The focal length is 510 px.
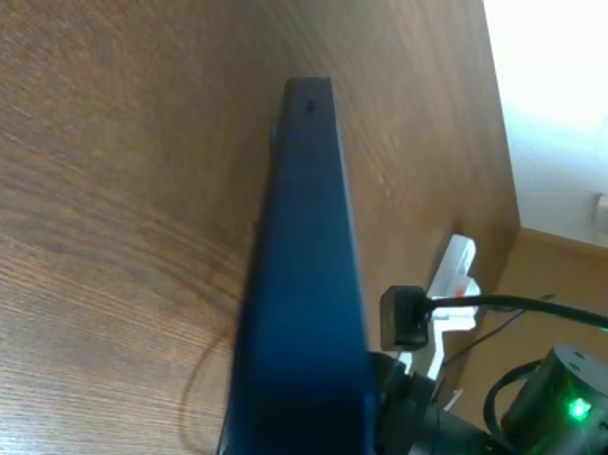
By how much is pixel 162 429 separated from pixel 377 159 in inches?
11.17

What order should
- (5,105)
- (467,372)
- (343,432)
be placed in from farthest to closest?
(467,372), (5,105), (343,432)

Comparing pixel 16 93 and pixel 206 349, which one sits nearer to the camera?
pixel 16 93

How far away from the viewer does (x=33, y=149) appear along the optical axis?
0.212m

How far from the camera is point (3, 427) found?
9.14 inches

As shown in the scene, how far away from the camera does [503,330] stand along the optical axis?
3.327 feet

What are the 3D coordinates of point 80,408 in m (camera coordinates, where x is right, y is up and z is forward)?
(-0.117, -0.096, 0.265)

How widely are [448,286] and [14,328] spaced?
0.549 meters

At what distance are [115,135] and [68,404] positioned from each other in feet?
0.454

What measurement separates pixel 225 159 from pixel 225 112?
0.090 feet

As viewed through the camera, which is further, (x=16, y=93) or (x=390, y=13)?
(x=390, y=13)

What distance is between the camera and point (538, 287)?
3.370 ft

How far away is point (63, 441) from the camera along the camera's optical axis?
0.262 metres

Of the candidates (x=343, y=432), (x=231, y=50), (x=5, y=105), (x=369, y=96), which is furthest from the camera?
(x=369, y=96)

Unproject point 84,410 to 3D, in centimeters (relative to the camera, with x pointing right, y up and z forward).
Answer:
(-11.7, -9.7, 26.7)

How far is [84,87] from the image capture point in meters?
0.223

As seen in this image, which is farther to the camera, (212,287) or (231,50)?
(212,287)

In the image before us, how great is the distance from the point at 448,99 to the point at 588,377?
356mm

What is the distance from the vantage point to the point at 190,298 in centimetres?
31.2

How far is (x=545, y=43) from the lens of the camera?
22.60 inches

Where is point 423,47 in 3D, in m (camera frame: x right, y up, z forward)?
(0.110, 0.166, 0.474)

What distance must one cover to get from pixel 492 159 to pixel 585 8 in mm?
271

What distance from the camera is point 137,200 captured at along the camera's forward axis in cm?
26.1
